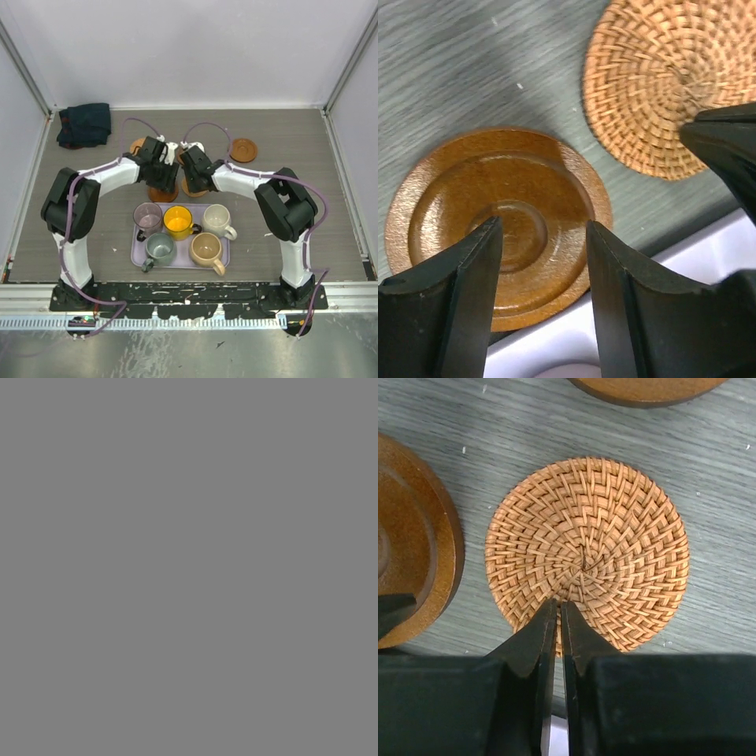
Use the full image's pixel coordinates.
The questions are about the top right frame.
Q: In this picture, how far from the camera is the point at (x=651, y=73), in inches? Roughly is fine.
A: ~6 in
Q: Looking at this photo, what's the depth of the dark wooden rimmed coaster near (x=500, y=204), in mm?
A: ~146 mm
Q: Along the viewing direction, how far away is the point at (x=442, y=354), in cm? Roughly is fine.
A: ~7 cm
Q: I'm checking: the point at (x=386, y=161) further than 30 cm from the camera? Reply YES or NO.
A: NO
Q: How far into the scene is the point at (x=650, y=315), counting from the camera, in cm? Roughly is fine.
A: ~6 cm
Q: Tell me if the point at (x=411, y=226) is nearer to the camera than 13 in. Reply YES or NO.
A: YES
